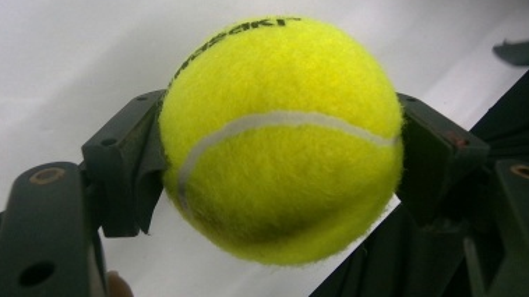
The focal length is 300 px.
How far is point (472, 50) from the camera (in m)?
0.187
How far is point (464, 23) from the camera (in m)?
0.181
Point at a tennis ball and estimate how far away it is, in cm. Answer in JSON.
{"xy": [281, 115], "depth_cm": 5.5}
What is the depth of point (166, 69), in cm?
14.1
